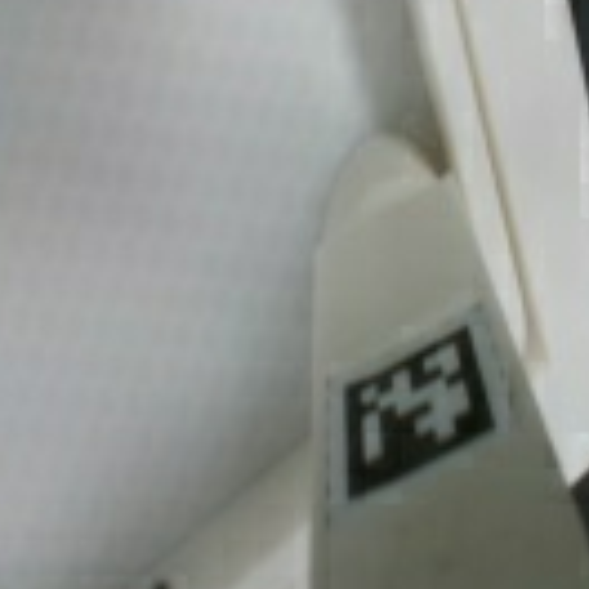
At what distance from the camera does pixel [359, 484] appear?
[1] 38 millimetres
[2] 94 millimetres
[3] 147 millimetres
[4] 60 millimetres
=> 2
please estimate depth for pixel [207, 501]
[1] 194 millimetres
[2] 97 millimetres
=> 1
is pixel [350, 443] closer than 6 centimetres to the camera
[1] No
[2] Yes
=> 1
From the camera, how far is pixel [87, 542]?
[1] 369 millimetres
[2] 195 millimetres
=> 2
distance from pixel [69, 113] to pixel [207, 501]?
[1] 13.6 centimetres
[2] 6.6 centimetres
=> 2
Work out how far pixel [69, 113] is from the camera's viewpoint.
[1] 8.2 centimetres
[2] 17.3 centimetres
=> 2
